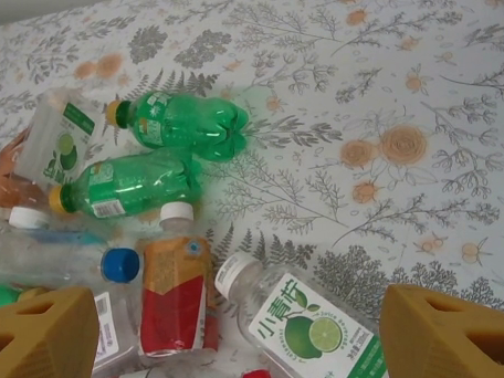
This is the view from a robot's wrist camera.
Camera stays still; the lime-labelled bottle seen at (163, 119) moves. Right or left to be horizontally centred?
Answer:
right
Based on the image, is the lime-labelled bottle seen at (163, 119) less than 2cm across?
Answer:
no
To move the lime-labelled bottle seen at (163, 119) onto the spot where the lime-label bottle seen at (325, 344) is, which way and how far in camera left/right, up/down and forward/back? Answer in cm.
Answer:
13.3cm to the right; 16.4cm down; 12.2cm back
